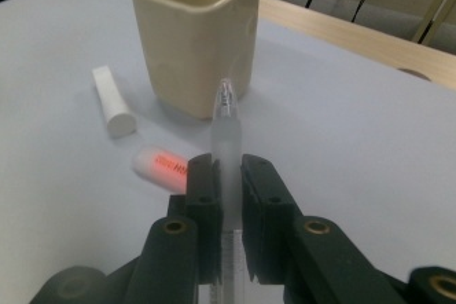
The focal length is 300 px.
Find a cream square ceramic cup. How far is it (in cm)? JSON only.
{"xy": [197, 28], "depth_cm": 20.4}
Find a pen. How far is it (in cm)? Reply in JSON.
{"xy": [227, 290], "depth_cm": 8.6}
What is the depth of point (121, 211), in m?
0.230
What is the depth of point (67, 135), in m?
0.282
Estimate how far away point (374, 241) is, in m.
0.205
